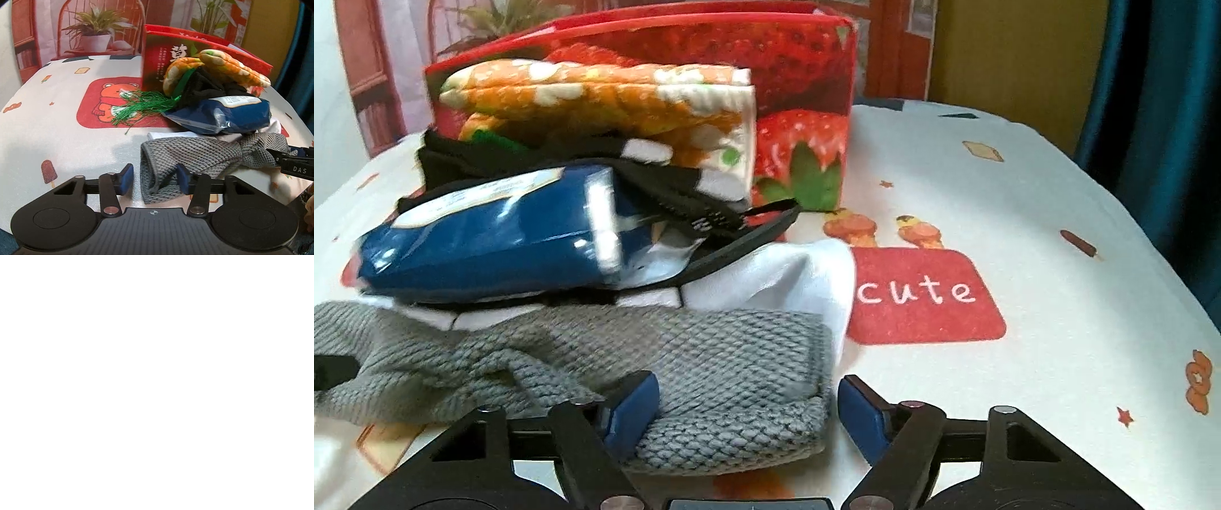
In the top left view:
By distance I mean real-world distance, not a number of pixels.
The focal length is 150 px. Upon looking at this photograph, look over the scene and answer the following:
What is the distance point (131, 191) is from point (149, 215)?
0.327 ft

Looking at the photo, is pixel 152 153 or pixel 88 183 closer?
pixel 88 183

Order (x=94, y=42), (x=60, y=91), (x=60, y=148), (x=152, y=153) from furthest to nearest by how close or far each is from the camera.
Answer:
(x=94, y=42) → (x=60, y=91) → (x=60, y=148) → (x=152, y=153)

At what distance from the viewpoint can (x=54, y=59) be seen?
0.541m

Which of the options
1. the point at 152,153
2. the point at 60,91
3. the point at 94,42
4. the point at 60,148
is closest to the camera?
the point at 152,153

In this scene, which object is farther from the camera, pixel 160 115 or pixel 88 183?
pixel 160 115

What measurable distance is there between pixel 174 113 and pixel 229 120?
0.276 feet

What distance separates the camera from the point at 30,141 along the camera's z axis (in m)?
0.170

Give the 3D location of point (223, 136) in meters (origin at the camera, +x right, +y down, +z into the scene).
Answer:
(0.083, 0.006, 0.169)

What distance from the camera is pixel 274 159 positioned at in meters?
0.155

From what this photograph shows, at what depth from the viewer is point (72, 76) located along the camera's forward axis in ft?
1.081

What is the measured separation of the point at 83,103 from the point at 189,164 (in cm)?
22.0

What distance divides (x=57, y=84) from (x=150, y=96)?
0.246m

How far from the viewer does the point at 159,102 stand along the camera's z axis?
256 millimetres

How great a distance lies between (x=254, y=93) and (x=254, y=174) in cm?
21.7

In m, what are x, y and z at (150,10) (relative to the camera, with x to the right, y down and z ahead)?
(-0.026, -0.511, 0.461)

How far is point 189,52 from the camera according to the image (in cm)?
22.7

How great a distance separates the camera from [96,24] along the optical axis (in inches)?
18.40

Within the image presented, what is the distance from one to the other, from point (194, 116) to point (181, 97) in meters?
0.047

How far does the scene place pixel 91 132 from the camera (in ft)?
0.665

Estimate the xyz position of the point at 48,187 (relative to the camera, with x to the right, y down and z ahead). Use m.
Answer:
(-0.131, 0.067, 0.132)

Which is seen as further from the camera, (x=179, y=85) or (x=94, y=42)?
(x=94, y=42)

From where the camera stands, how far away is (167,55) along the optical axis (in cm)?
23.0
